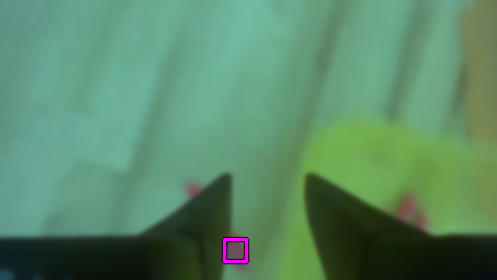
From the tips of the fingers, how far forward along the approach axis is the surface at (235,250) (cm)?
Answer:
7.8cm
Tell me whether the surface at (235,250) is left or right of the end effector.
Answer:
left
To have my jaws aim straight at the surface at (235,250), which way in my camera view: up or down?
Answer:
down
